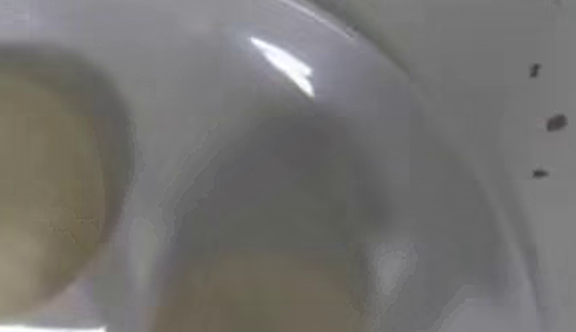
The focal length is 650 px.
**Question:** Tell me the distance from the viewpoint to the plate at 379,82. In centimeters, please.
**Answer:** About 24.1cm from the camera.

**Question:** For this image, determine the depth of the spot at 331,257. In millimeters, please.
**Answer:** The camera is 246mm from the spot at 331,257.

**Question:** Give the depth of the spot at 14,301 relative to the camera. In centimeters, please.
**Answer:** I'd estimate 21.7cm.

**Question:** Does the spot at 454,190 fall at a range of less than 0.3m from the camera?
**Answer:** Yes.

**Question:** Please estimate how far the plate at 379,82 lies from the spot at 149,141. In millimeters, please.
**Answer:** About 86mm.

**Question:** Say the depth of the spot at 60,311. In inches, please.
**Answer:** Approximately 9.1in.

